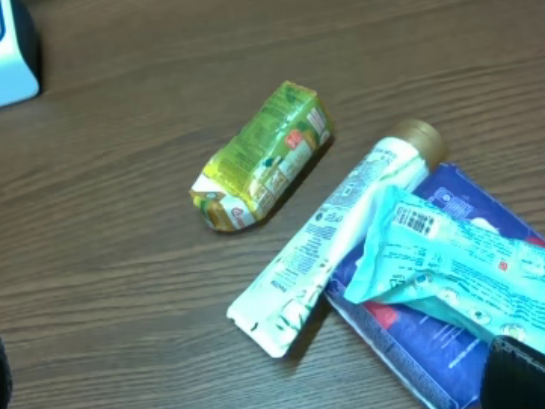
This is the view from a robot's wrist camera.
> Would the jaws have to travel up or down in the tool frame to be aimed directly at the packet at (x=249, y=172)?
down
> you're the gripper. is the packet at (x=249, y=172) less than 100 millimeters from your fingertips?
no
